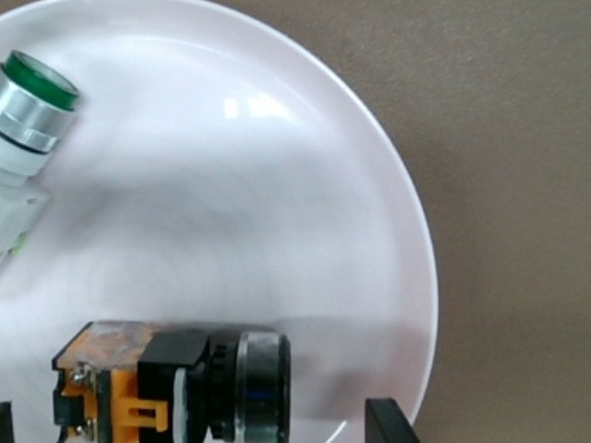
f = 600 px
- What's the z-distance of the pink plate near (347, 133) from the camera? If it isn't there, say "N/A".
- It's about 17.4 centimeters away.
